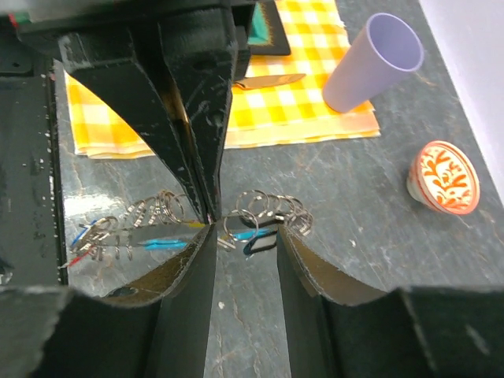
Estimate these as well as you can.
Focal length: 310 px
Do you know how far the fingertips are from the table knife @ column 268, row 80?
Options: 18.6 centimetres | 35.8 centimetres
-> 35.8 centimetres
